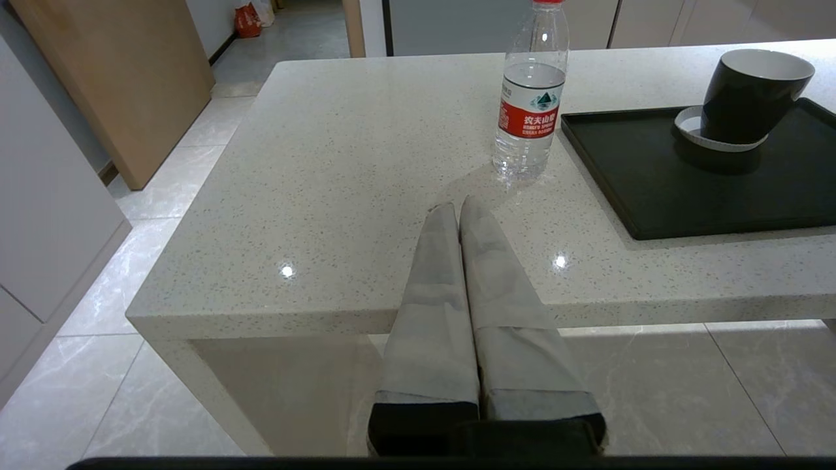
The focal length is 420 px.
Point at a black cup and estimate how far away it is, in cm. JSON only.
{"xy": [761, 77], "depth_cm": 44.1}
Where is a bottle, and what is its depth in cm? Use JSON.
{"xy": [538, 53], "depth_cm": 39.5}
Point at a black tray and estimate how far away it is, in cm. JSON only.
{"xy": [675, 194], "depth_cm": 45.9}
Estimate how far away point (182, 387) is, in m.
1.318
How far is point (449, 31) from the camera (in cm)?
182.5
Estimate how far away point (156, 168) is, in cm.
232.5
